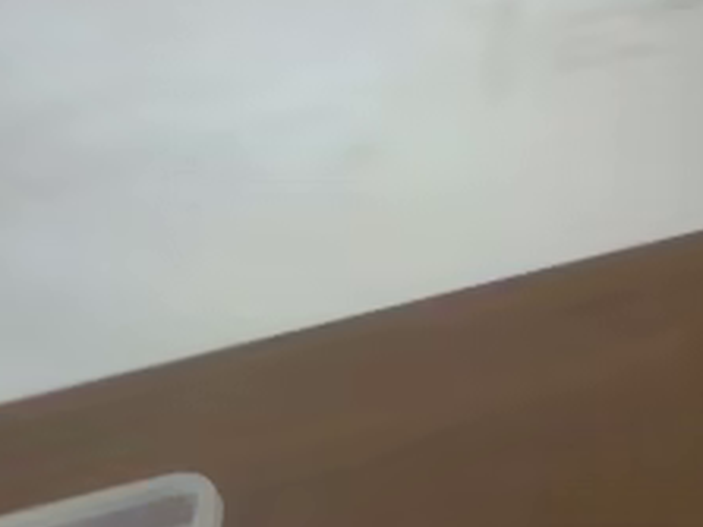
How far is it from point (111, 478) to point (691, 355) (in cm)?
30.6

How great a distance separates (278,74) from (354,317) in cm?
15.3

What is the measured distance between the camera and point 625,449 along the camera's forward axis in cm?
42.5

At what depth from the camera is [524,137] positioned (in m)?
0.600

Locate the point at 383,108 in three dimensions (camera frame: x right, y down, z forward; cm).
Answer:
(2.1, -8.7, 60.3)

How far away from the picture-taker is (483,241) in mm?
628

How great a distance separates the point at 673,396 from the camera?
1.484 feet

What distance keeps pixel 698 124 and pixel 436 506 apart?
292 millimetres

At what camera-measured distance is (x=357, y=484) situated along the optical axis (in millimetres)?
473

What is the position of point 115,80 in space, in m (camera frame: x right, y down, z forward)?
(-0.126, -0.099, 0.614)

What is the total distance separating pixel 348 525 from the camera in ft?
1.458

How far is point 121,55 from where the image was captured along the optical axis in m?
0.608

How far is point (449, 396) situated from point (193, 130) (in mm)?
220

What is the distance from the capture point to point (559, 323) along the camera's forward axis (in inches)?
21.98

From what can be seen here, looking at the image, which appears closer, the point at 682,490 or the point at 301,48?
the point at 682,490

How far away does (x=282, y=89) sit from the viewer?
1.986 ft

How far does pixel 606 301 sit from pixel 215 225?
0.781 feet

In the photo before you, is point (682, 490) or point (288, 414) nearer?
point (682, 490)

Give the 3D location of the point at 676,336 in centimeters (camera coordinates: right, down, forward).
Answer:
(16.6, 3.6, 50.1)

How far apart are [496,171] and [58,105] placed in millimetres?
249
